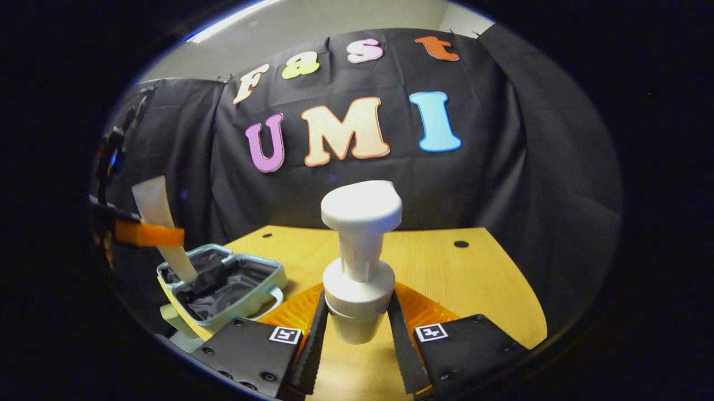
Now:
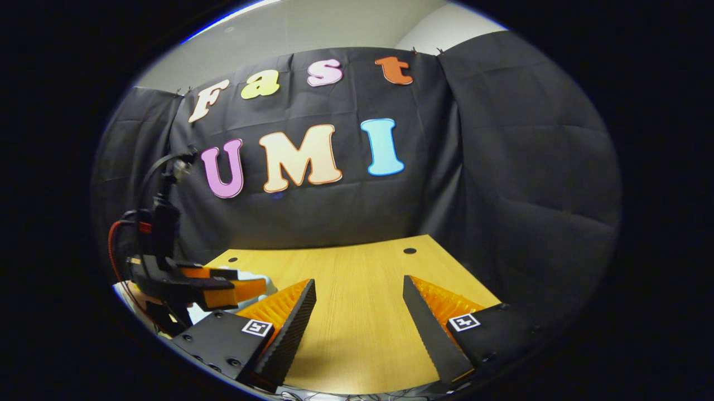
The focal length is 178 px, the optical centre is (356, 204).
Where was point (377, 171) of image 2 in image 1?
[430, 146]
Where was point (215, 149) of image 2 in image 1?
[258, 125]
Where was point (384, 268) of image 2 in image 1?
[427, 261]
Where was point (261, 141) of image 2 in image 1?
[303, 115]
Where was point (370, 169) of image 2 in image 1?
[422, 144]
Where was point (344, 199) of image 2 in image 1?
[392, 176]
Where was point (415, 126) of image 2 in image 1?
[470, 101]
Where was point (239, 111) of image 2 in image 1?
[280, 89]
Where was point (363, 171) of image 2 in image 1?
[414, 146]
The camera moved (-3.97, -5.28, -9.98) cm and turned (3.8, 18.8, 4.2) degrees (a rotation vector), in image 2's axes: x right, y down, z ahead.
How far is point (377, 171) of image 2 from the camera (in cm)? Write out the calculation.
In image 1: (430, 146)
Lens distortion: too large to triangulate
Depth ≈ 80.6 cm
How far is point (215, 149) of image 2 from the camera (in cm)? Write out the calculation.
In image 1: (258, 125)
Lens distortion: too large to triangulate
Depth ≈ 67.8 cm
